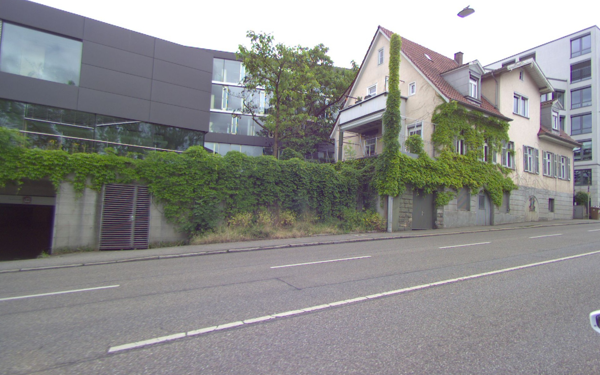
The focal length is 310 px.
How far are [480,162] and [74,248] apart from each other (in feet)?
68.6

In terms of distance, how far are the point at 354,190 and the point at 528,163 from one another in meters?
15.6

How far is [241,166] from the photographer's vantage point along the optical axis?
1281 cm

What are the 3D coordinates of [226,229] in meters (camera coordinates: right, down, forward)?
(-2.76, 1.52, 11.74)

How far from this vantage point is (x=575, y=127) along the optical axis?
41382 millimetres

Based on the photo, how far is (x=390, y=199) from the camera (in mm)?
15466

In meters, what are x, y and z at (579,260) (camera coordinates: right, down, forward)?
(6.53, 1.64, 7.31)

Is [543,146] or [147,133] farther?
[543,146]

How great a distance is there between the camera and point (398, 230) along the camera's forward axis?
14458mm

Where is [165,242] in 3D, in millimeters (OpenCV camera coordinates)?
(-4941, 1937, 11548)

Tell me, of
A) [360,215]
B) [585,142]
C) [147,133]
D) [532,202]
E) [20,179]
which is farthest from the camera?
[585,142]

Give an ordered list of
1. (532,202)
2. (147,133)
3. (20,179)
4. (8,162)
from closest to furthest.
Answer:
(8,162), (20,179), (147,133), (532,202)

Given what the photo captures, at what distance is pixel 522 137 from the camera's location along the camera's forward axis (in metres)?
22.5

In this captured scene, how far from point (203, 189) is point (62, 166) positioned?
443cm

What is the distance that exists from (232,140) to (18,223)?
20.4 metres

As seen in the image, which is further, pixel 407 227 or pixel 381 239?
pixel 407 227

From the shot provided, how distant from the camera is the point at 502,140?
832 inches

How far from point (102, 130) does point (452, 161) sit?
63.6ft

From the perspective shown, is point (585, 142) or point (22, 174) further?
point (585, 142)

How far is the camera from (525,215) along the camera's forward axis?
22448 mm

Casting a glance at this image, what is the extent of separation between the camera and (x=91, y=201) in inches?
408

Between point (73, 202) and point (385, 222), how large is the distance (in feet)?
40.5

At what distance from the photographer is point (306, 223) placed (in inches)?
546
